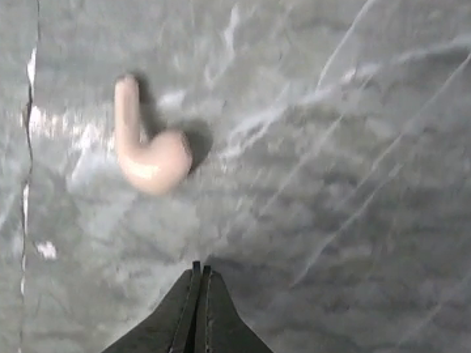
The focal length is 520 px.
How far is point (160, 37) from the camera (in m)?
0.13
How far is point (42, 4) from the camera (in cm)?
13.5
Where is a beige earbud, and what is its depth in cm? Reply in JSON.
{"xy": [156, 165], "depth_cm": 13.3}
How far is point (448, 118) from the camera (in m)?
0.12
